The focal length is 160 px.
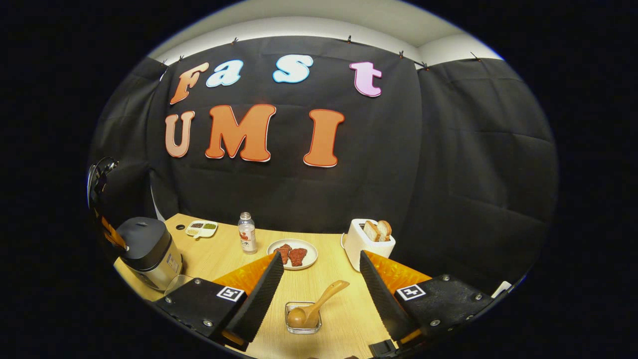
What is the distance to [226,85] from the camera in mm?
572

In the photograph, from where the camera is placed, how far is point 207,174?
686mm

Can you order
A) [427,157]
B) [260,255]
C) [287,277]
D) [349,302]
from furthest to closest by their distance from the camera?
[427,157]
[260,255]
[287,277]
[349,302]

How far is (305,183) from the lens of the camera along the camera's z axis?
74.8cm

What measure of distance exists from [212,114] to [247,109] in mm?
205

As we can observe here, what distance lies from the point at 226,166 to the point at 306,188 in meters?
0.41

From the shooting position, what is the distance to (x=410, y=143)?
0.77 meters

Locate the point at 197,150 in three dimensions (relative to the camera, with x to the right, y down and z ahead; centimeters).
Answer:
(-64.8, -19.3, 64.5)

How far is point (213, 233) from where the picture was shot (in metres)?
0.59

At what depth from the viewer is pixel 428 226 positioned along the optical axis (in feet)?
2.29

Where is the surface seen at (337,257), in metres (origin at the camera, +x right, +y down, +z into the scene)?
(0.066, 0.335, 0.571)

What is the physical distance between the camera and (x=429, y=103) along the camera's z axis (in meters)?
0.73

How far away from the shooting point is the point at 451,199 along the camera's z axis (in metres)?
0.61

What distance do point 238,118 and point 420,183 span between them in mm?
1040

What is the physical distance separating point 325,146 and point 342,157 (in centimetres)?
10.0

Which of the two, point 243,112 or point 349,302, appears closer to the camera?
point 349,302

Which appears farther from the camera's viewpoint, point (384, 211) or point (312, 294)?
point (384, 211)
